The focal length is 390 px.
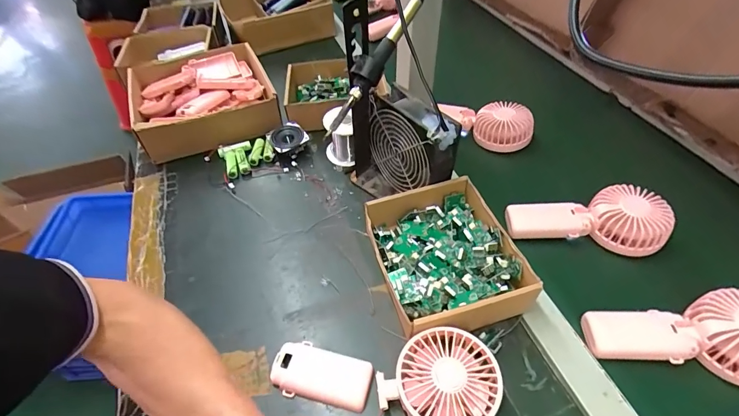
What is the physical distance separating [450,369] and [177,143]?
48.5 cm

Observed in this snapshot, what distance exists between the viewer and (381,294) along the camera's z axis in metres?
0.436

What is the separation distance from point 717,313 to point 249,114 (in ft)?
1.981

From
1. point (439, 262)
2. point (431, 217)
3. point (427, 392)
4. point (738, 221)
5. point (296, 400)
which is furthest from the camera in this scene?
point (738, 221)

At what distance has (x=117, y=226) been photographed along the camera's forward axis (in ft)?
3.486

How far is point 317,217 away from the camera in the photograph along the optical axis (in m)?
0.510

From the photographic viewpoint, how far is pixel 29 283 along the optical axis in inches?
10.00

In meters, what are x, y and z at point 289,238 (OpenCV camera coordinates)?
(-0.100, 0.039, 0.488)

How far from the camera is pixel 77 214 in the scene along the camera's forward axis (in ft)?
3.359

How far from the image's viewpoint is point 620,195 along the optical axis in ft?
1.551

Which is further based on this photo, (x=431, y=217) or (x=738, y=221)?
(x=738, y=221)

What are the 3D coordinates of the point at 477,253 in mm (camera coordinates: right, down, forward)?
(118, 50, 428)

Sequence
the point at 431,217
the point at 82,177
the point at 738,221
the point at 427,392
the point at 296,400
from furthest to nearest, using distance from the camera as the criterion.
the point at 82,177 → the point at 738,221 → the point at 431,217 → the point at 296,400 → the point at 427,392

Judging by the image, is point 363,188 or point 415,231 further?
point 363,188

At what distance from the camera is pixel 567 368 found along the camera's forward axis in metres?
0.373

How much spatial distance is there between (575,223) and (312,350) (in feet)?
1.106

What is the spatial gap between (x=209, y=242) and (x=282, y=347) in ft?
0.623

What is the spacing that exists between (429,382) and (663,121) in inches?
22.43

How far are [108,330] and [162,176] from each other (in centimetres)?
31.8

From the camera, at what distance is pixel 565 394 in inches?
14.10

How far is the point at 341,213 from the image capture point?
516 millimetres

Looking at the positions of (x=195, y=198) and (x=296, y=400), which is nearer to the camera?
(x=296, y=400)

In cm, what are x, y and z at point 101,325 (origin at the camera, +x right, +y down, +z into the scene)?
(-20.8, 9.1, 30.2)
